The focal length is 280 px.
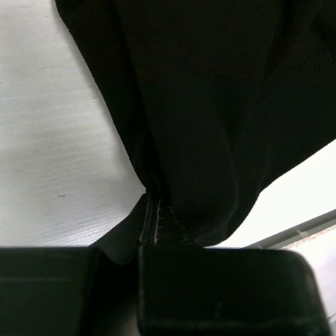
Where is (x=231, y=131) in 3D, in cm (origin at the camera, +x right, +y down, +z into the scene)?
(3.7, -2.2, 16.3)

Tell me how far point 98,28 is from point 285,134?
14.1 cm

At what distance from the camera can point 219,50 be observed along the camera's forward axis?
0.427ft

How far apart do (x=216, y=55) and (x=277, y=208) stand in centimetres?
17.8

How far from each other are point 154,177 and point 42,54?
0.260 feet

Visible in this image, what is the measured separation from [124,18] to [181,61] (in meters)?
0.031

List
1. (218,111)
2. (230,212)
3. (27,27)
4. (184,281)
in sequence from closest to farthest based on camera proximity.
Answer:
(184,281) → (27,27) → (218,111) → (230,212)

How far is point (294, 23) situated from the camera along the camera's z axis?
13.8cm

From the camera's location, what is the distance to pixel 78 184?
151 millimetres

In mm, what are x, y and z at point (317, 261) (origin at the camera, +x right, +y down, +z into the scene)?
(219, 138, 399)

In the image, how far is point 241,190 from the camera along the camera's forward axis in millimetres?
199

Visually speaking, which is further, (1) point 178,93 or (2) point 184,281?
(1) point 178,93

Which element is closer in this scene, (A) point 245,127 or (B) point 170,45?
(B) point 170,45

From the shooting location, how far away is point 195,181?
0.156m

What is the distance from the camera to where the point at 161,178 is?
15.3cm

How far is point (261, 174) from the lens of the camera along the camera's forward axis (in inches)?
7.92

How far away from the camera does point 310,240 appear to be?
0.338m
